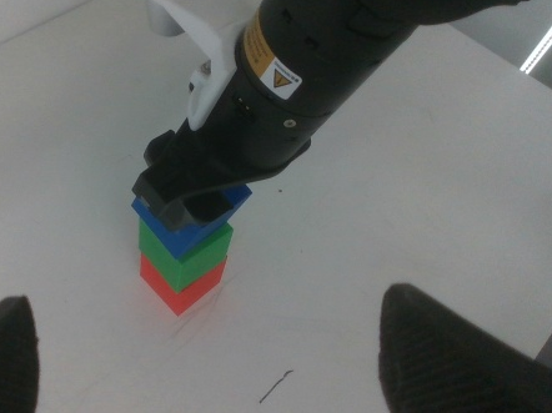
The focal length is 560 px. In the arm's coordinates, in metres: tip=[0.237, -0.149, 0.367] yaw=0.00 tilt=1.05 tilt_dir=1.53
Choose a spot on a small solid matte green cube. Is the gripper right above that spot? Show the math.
Small solid matte green cube: pixel (181, 271)
Going straight down, the gripper lands: below the image
Offset right in the image ≈ 0.000 m
Offset up in the image ≈ 0.149 m
Image right, in the arm's axes = (cos(yaw), sin(yaw)) = (cos(0.00), sin(0.00)) = (1.000, 0.000)
Image up, in the arm's axes = (-sin(yaw), cos(yaw)) = (0.000, 1.000)
Move = offset right · image right + offset up · image up = 0.000 · (1.000, 0.000) + 0.149 · (0.000, 1.000) = (0.000, 0.149) m
Goal = tip + move = (0.237, -0.149) + (0.000, 0.149) = (0.237, 0.000) m
Length of the move = √(0.000² + 0.149²) = 0.149 m
Lined up (within 0.02 m)? 0.149 ≥ 0.02, so no
